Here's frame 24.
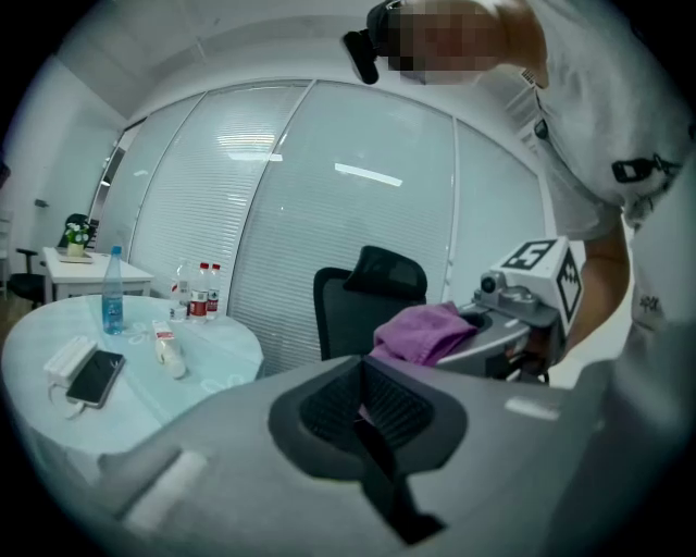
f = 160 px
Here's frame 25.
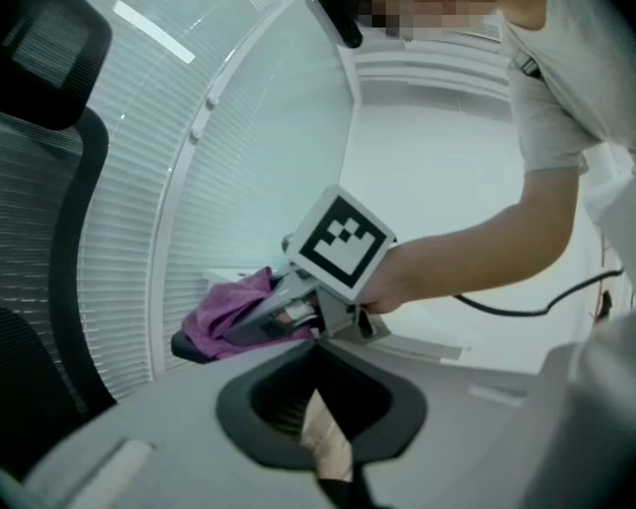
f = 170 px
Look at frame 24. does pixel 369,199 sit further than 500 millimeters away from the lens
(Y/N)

Y.

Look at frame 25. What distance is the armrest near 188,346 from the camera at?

Approx. 133 millimeters.

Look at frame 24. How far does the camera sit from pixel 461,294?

Approx. 851 millimeters.

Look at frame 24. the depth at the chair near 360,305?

Approx. 581 millimeters.

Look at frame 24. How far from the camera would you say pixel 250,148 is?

Approx. 705 millimeters.

